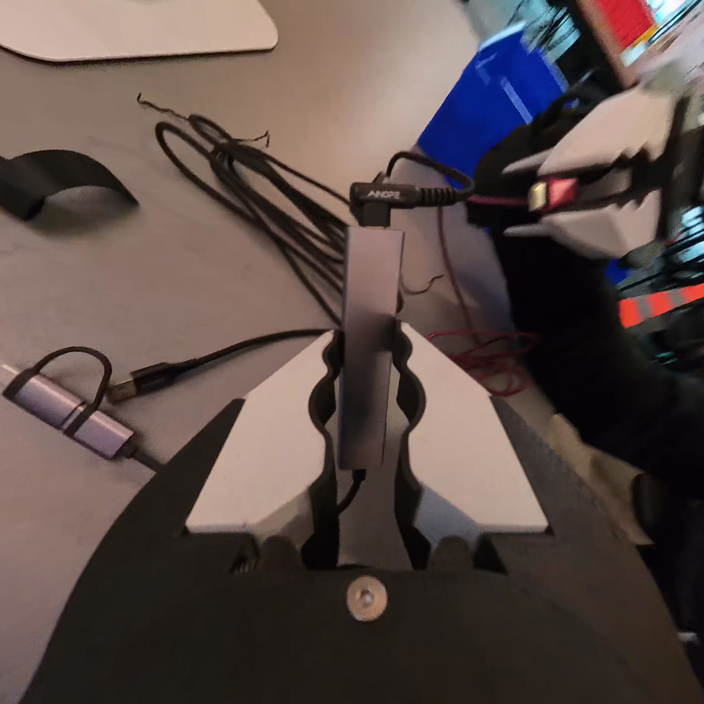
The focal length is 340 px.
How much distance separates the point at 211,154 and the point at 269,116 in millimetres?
82

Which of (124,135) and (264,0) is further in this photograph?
(264,0)

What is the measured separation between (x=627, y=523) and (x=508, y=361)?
0.211m

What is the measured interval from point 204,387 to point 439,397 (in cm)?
15.0

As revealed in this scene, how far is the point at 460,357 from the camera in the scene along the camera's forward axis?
321 millimetres

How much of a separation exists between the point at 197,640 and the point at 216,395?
16.3 centimetres

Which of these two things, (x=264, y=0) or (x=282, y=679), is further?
(x=264, y=0)

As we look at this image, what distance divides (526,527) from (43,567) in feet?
0.610

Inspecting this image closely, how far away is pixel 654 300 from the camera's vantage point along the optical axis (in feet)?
4.909

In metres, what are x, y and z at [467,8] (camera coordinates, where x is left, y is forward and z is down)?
(-0.986, 2.897, -2.878)

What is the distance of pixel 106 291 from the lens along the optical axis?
0.186 meters

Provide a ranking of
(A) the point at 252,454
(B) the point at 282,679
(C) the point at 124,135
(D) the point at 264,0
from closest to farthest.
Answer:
(B) the point at 282,679 < (A) the point at 252,454 < (C) the point at 124,135 < (D) the point at 264,0

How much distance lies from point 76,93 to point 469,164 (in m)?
0.351

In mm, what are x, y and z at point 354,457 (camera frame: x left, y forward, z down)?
(-2, 149, 48)

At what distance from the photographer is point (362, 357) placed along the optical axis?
136mm

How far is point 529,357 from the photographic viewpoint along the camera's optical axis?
38.0cm

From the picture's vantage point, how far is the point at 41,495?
0.148 meters

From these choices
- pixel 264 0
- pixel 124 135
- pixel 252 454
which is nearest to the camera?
pixel 252 454

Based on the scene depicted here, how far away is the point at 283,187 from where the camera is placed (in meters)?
0.264

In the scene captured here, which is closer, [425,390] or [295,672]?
[295,672]

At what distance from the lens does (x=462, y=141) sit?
1.238 ft

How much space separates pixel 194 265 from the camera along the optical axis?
21.6 cm

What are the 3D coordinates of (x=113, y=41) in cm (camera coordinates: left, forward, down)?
(15.2, 23.3, -19.9)
